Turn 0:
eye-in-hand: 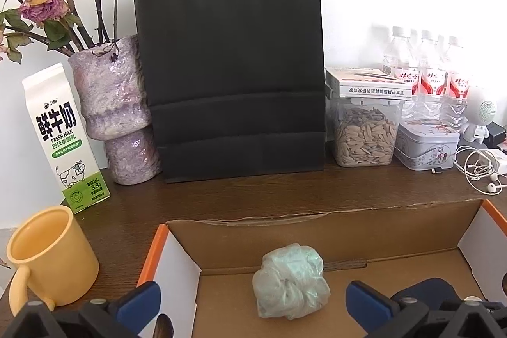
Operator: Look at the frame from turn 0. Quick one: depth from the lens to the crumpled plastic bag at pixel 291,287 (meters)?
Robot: approximately 0.216 m
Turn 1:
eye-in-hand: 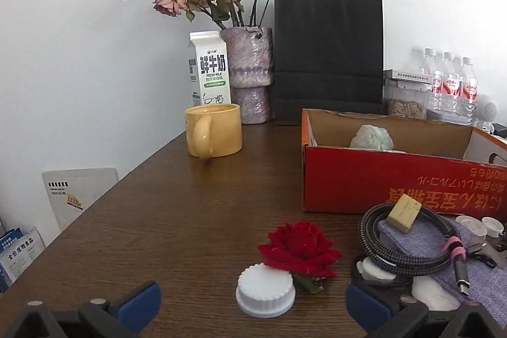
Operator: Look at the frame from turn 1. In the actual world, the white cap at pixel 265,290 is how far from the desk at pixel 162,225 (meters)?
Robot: approximately 0.156 m
